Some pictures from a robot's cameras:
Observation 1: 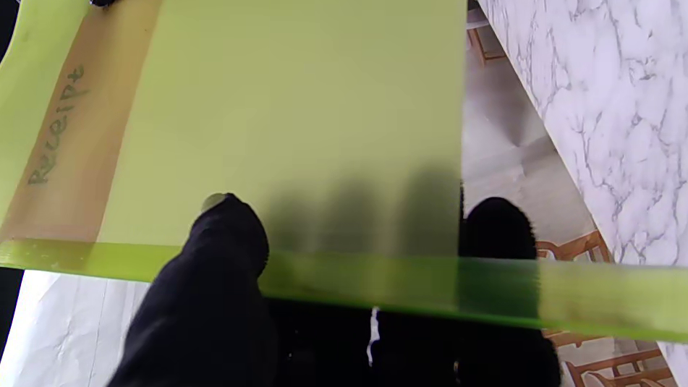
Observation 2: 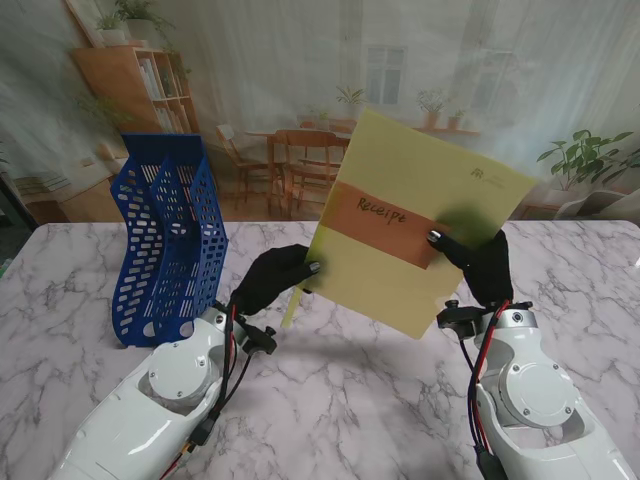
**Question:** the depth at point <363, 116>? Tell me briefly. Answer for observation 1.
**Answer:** 13.9 cm.

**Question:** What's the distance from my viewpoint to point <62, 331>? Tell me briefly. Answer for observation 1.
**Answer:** 71.0 cm from the camera.

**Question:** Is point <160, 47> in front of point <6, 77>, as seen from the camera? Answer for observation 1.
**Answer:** yes

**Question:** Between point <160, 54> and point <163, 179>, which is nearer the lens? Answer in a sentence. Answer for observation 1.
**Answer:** Point <163, 179> is closer to the camera.

